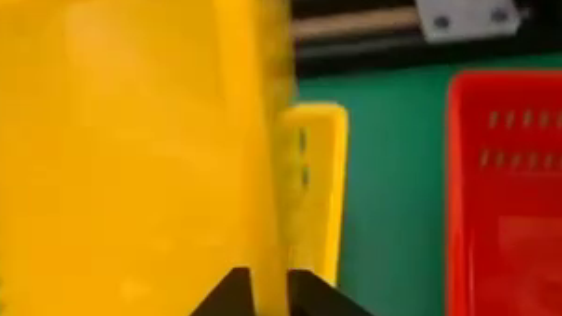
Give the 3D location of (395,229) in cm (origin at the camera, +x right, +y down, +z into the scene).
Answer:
(5.4, 3.5, 29.6)

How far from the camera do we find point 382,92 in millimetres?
349

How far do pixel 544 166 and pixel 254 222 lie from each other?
0.255 metres

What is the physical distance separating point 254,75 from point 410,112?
10.61 inches

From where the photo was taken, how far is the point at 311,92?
1.167 feet

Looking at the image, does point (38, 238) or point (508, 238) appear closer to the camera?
point (38, 238)

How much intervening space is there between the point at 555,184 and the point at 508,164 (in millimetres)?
23

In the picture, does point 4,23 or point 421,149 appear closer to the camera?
point 4,23

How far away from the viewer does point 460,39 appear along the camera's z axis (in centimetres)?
34.5

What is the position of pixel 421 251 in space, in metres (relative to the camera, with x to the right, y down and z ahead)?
(0.065, 0.044, 0.288)

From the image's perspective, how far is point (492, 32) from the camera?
1.121ft

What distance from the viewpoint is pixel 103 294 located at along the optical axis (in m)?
0.152

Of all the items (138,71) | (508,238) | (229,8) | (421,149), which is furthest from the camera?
(421,149)

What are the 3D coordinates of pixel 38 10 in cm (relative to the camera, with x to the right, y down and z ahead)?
(-5.8, -3.5, 14.1)

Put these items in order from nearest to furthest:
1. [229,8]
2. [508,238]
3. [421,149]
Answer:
1. [229,8]
2. [508,238]
3. [421,149]

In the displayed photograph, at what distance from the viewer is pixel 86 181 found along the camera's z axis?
14.8cm

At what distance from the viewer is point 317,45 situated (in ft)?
1.183

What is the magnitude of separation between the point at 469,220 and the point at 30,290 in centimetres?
20.6

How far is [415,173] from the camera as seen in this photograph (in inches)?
12.37

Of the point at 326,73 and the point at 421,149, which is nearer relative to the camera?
the point at 421,149

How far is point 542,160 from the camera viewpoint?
298mm

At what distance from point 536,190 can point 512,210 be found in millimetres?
17

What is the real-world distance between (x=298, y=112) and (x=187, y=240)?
0.466 feet
